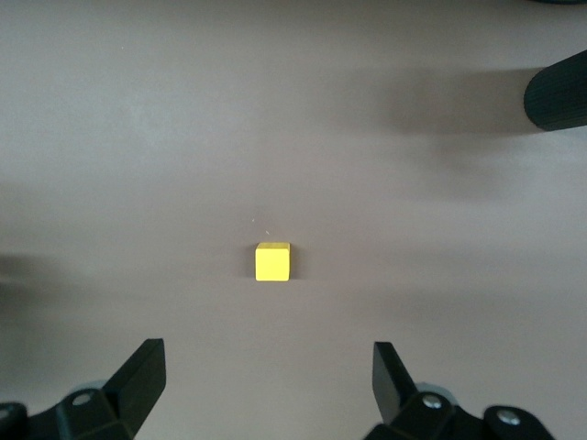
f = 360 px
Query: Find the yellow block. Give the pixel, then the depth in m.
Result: column 273, row 261, 0.531 m
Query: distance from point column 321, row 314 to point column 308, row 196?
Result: 0.199 m
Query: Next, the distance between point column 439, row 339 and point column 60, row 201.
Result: 0.671 m
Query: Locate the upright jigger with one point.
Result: not in frame
